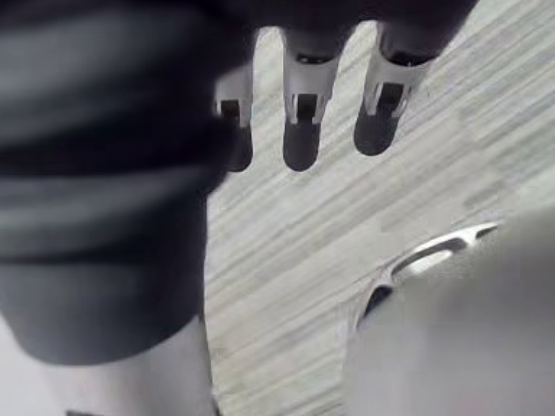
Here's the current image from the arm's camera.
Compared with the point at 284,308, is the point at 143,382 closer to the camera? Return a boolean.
True
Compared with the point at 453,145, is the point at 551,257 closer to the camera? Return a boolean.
True
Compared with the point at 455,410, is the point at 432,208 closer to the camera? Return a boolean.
False
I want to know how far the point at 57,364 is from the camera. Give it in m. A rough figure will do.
0.06
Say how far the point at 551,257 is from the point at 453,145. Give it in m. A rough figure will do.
0.55
